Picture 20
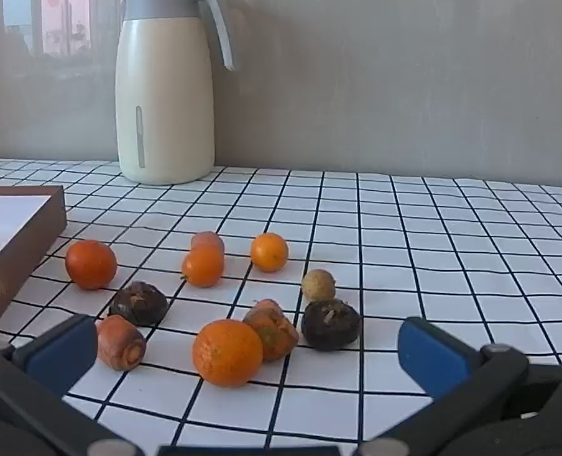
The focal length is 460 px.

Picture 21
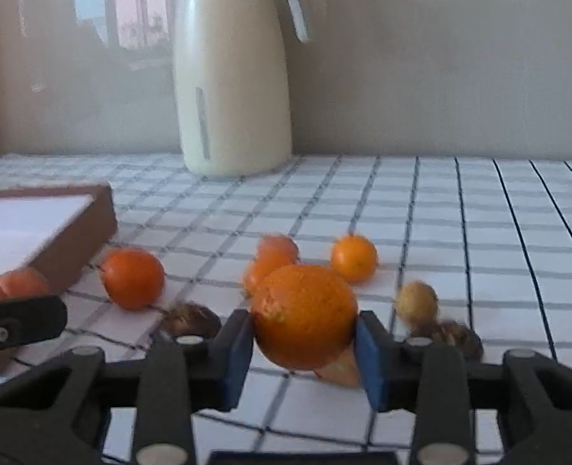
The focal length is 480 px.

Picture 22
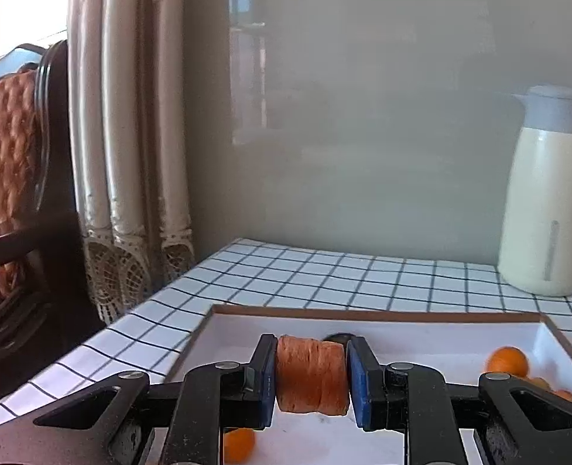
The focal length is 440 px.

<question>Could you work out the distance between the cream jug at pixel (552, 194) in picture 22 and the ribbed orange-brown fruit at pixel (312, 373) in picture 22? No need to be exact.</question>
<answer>About 484 millimetres.</answer>
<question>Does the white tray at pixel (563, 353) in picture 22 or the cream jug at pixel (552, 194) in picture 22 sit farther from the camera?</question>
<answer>That's the cream jug.</answer>
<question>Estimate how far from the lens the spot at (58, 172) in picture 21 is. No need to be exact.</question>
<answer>Close to 631 millimetres.</answer>
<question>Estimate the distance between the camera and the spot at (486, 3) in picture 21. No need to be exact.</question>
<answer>It's 487 millimetres away.</answer>
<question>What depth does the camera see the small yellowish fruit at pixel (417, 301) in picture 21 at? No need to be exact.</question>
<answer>Depth: 261 millimetres.</answer>
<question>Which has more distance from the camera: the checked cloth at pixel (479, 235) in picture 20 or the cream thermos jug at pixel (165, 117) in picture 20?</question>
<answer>The more distant is the cream thermos jug.</answer>
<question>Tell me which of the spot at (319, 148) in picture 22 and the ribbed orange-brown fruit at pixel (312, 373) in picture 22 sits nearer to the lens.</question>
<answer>The ribbed orange-brown fruit at pixel (312, 373) in picture 22 sits closer.</answer>
